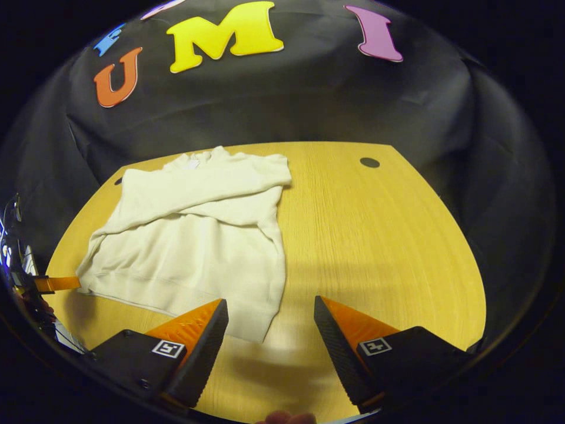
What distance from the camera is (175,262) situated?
0.247m

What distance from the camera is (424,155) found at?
54.0cm

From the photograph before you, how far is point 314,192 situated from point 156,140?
63.9 cm

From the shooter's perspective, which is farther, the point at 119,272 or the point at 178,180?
the point at 178,180

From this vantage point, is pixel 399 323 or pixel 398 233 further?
pixel 398 233

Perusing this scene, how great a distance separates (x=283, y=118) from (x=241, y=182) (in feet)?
1.004

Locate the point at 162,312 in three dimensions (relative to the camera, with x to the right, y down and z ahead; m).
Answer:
(-0.167, 0.161, 0.190)

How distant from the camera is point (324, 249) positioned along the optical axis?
0.905 feet

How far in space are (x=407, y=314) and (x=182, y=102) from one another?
805 mm

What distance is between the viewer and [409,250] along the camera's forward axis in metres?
0.252

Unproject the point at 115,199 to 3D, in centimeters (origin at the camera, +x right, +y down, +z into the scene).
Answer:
(-53.5, -5.2, 43.0)

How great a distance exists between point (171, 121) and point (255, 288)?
2.156 ft

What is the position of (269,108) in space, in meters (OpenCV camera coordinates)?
(-0.033, -0.356, 0.493)

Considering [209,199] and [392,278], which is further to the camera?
[209,199]

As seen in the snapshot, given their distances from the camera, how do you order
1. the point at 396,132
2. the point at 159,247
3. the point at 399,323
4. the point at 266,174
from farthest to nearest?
the point at 396,132 > the point at 266,174 > the point at 159,247 > the point at 399,323

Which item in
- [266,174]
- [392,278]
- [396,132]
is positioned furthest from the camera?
[396,132]

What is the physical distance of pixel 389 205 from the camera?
33.5 cm

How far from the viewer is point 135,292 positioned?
0.206 meters

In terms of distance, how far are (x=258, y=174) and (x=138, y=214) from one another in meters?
0.289

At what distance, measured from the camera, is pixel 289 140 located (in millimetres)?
582

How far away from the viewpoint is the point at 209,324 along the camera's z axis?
0.096 m

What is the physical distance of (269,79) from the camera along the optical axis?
41.5 centimetres

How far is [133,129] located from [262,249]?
75.0 cm
